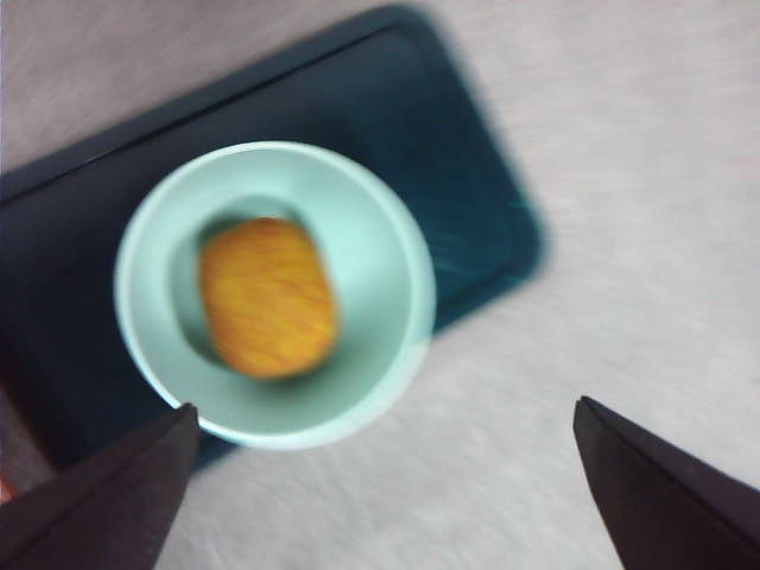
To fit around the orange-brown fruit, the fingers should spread 5 cm.
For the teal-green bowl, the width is 15 cm.
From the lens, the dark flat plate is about 29 cm away.
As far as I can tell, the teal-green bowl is 23 cm from the camera.
